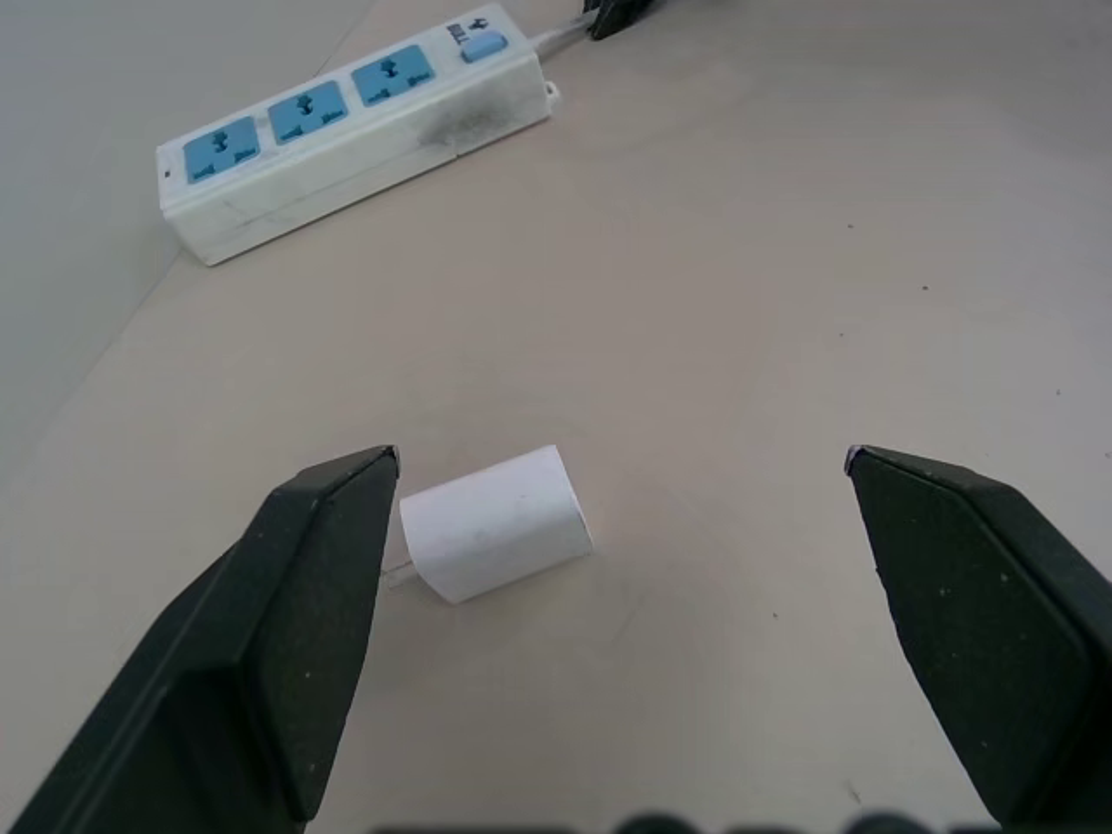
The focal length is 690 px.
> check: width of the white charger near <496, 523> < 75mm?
yes
